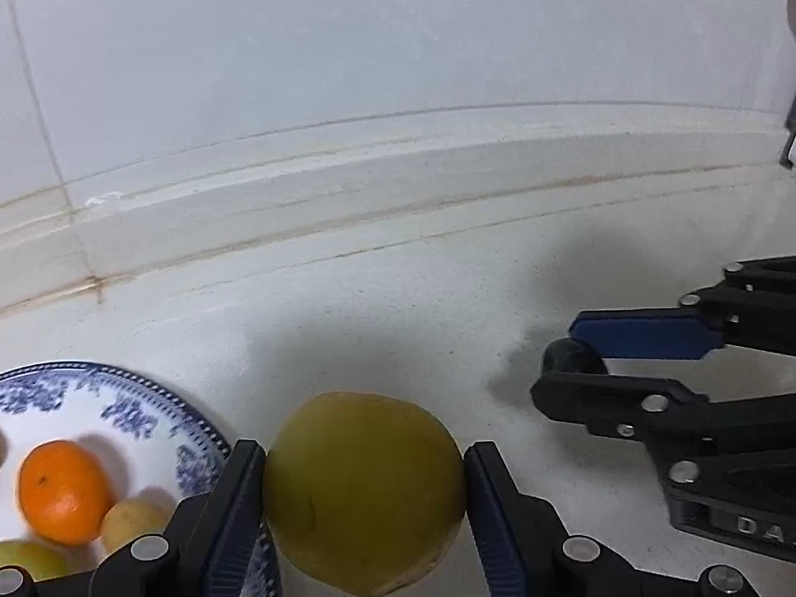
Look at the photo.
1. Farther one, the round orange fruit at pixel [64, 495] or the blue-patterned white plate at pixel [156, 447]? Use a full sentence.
Of the pair the round orange fruit at pixel [64, 495] and the blue-patterned white plate at pixel [156, 447], the one farther out is the blue-patterned white plate.
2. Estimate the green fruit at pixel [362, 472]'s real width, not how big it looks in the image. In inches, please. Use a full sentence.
To fit around the green fruit at pixel [362, 472], the fingers should spread 1.8 inches.
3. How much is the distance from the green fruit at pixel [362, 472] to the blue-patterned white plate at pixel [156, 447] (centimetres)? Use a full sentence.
The vector from the green fruit at pixel [362, 472] to the blue-patterned white plate at pixel [156, 447] has a length of 12.5 centimetres.
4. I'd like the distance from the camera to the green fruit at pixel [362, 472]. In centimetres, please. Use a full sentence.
The green fruit at pixel [362, 472] appears at a camera distance of 10.3 centimetres.
